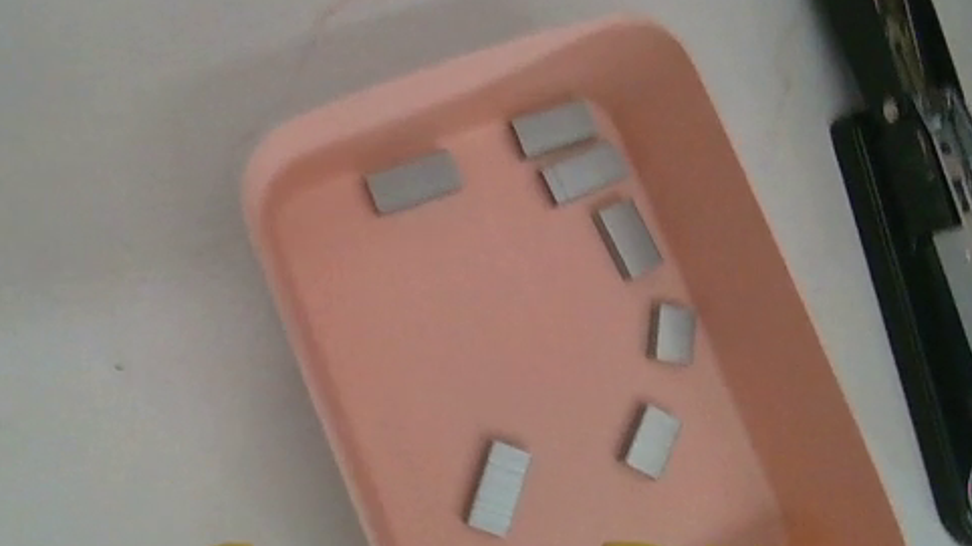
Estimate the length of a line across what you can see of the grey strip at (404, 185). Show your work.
Actual size: about 2.8 cm
Edge pixels: (371, 197), (457, 168)
Size in the image = sqrt((457 - 371)^2 + (197 - 168)^2) = 91 px
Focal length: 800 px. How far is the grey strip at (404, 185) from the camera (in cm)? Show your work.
Depth = focal length * actual size / size in the image = 800 * 2.8 / 91 = 24.6 cm
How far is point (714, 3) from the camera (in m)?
0.272
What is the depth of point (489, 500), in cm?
23.3
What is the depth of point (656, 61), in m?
0.227
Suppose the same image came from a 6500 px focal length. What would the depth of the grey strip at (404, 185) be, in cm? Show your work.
Depth = focal length * actual size / size in the image = 6500 * 2.8 / 91 = 200.0 cm
